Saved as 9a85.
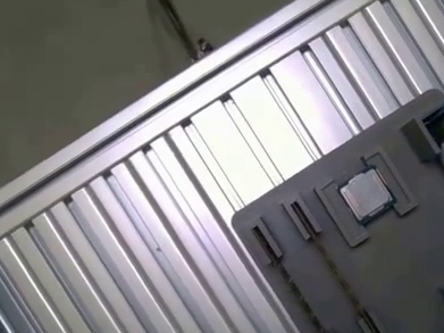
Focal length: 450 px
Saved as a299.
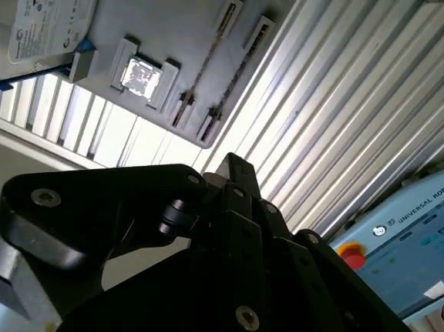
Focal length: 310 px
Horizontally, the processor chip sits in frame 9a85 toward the right.
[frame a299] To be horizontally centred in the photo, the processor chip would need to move right.
